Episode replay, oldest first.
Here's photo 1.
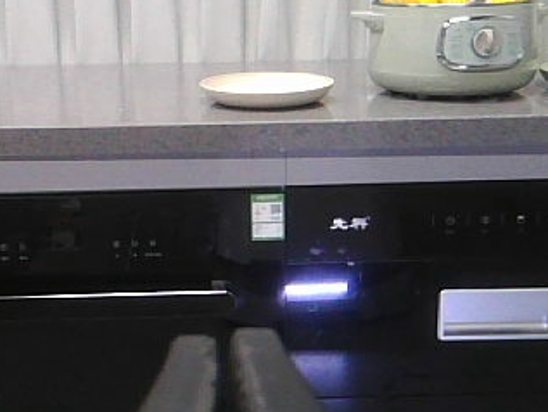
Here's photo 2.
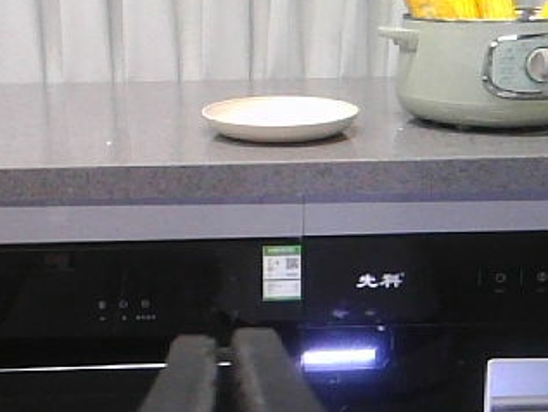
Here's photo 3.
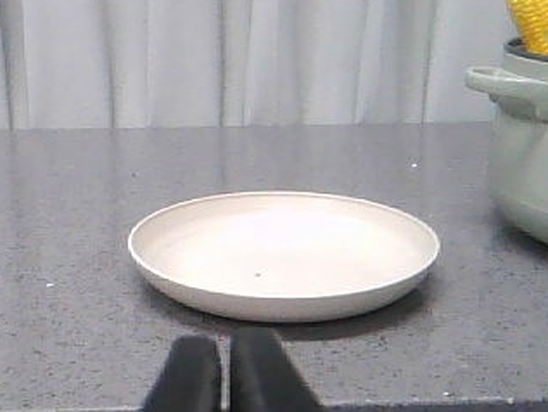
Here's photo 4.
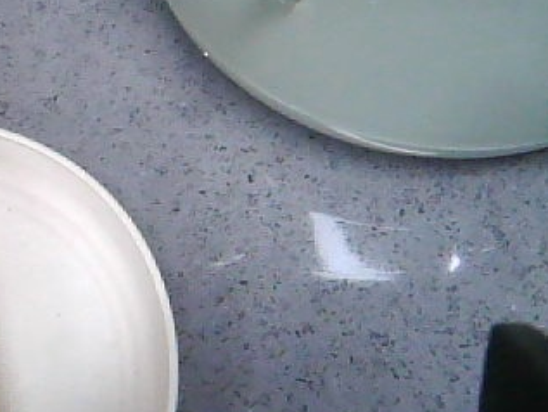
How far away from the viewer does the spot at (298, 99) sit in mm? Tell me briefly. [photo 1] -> The spot at (298, 99) sits about 1175 mm away.
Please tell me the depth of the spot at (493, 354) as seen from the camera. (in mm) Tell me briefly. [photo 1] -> Looks like 1232 mm.
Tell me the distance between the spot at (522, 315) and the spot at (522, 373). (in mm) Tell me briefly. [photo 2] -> Roughly 71 mm.
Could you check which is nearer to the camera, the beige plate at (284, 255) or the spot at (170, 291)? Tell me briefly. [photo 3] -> the spot at (170, 291)
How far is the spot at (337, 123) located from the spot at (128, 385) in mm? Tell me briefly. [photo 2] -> They're about 385 mm apart.
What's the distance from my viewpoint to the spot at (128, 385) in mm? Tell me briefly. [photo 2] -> That's 971 mm.
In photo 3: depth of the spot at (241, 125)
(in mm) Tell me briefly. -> The spot at (241, 125) sits about 1010 mm away.
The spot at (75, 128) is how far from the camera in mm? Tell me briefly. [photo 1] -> Depth: 1088 mm.
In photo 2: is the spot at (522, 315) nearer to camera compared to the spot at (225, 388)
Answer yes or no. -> no
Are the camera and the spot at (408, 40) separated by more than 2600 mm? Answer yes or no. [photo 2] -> no
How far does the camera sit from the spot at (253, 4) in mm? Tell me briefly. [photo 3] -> The spot at (253, 4) sits about 974 mm away.
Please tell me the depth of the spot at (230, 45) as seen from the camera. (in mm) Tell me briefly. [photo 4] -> I'd estimate 318 mm.
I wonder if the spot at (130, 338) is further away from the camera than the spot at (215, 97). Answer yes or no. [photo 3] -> no
